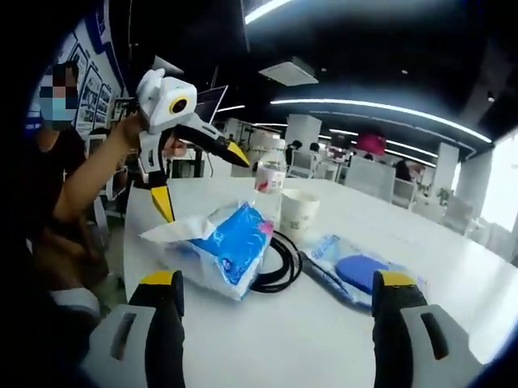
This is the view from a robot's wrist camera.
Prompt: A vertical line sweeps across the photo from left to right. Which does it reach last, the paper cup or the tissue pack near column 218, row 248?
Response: the paper cup

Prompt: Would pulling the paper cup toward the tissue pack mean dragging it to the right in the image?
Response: no

